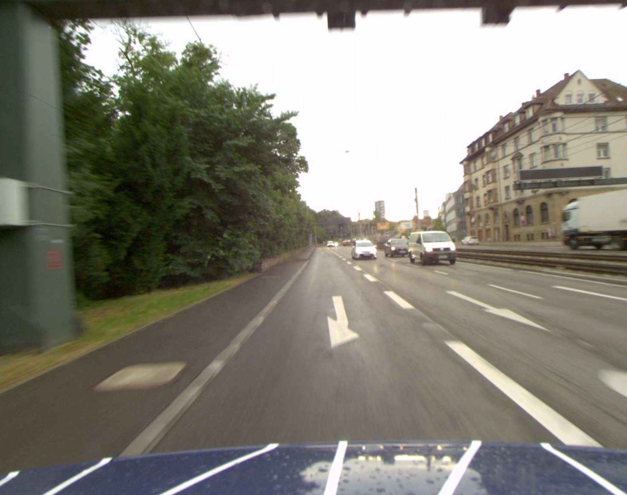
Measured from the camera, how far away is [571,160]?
4616 centimetres

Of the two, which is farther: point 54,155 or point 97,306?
point 97,306

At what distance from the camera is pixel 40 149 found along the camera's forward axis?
20.9ft

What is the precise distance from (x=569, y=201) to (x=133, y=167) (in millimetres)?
50183

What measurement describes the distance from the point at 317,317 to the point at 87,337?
4.36 metres

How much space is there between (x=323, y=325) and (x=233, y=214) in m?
12.2

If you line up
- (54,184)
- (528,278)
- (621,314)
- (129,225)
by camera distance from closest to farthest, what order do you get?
(54,184) → (621,314) → (129,225) → (528,278)

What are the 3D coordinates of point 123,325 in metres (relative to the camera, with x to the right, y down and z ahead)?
(-3.93, 1.64, 8.61)

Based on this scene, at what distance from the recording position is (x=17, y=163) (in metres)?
6.00

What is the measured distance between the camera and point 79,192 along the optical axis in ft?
26.4

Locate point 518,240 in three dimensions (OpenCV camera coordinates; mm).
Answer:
(30308, -1027, 55936)

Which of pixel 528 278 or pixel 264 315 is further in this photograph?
pixel 528 278

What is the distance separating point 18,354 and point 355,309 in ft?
21.1

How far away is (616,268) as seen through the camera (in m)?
15.2

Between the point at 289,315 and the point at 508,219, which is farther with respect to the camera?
the point at 508,219

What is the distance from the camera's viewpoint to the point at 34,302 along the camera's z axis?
605cm

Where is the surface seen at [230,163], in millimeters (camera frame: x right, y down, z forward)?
(-3875, -4019, 19200)

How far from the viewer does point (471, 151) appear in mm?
70501

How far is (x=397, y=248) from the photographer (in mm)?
34223

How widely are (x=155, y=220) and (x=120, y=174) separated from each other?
190cm

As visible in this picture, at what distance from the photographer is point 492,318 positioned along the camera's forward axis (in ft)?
26.0

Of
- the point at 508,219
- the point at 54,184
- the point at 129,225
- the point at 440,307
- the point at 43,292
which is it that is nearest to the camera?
the point at 43,292

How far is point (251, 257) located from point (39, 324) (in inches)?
521
